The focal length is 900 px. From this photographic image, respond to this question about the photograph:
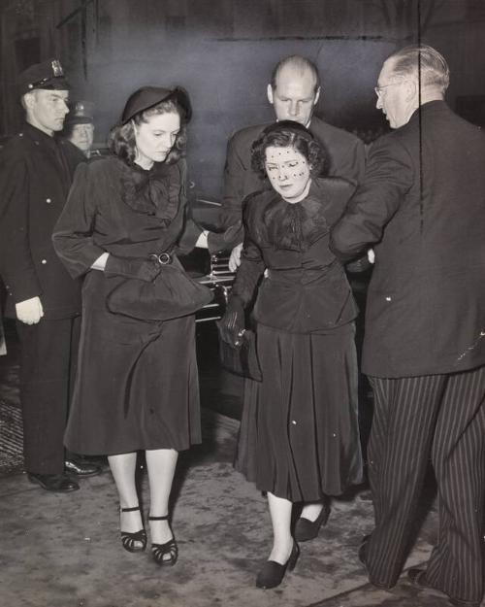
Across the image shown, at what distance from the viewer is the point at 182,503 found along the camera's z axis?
15.6 ft

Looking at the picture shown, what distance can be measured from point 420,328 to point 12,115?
13744 millimetres

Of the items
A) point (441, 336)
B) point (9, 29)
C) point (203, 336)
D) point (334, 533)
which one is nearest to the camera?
point (441, 336)

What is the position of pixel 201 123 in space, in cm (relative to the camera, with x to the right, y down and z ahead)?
(-47, -204, 1029)

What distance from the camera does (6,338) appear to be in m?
8.48

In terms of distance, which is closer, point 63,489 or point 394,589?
point 394,589

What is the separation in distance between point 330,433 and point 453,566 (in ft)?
2.41

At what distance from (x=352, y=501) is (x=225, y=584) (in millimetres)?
1096

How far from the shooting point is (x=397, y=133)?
3.39 m

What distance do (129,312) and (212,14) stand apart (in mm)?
8510

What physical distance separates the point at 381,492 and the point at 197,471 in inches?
70.3

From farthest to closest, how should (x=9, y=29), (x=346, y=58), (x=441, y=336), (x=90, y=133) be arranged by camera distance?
(x=9, y=29) → (x=346, y=58) → (x=90, y=133) → (x=441, y=336)

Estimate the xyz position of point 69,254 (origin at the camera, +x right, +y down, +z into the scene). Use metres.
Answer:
(-0.77, -0.21, 3.99)

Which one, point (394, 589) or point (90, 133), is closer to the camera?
point (394, 589)

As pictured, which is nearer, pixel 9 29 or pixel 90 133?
pixel 90 133

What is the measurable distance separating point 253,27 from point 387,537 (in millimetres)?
9086

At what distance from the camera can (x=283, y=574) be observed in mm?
3883

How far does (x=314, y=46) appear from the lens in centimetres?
1156

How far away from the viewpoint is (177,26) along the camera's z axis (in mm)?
11438

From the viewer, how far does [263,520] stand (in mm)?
4527

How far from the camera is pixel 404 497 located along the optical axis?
142 inches

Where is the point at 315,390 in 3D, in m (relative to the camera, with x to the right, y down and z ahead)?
(0.31, 0.37, 3.88)

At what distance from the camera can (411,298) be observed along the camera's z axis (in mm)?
3439
